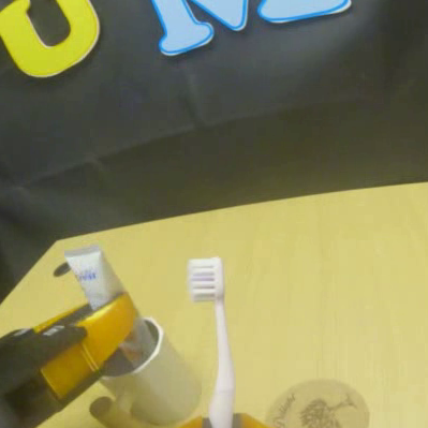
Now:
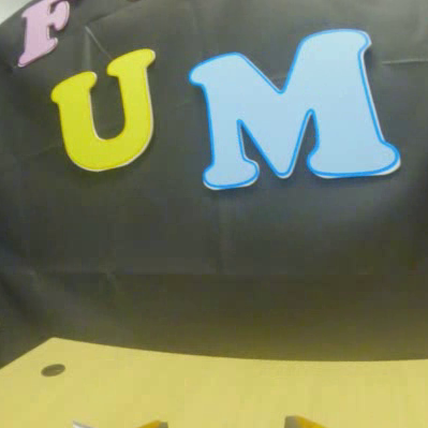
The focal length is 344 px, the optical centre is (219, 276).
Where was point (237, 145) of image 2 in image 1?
[186, 13]
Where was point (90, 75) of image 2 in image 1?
[23, 1]
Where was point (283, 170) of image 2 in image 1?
[237, 23]
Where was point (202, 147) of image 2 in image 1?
[151, 24]
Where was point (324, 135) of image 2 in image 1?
out of view
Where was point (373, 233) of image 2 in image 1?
[341, 66]
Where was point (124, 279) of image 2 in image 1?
[110, 164]
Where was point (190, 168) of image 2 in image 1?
[145, 44]
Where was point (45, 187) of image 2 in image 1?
[9, 106]
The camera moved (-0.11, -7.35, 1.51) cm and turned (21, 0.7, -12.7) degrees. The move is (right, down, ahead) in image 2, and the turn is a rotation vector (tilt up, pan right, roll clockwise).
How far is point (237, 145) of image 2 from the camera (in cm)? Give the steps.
Same point in image 1: (186, 13)
Lens distortion: too large to triangulate
Depth by eye: about 60.7 cm
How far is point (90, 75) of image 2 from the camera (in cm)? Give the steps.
Same point in image 1: (23, 1)
Lens distortion: too large to triangulate
Depth by eye: about 68.7 cm
